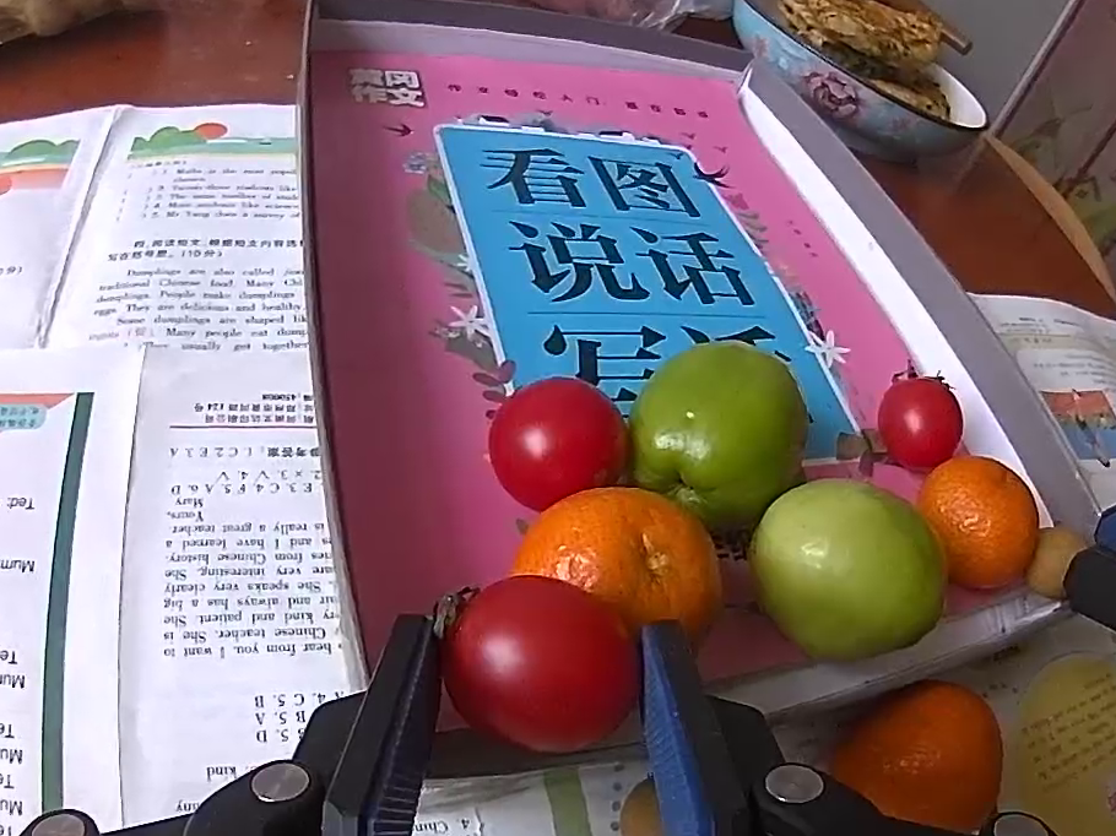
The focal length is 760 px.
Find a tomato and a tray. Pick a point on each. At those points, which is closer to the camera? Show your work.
Tomato: at (537, 658), depth: about 10.8 cm
Tray: at (531, 194), depth: about 26.2 cm
Compare the depths: 10.8 < 26.2
Closer to the camera: tomato
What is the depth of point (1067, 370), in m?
0.326
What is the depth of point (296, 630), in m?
0.158
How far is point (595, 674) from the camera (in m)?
0.109
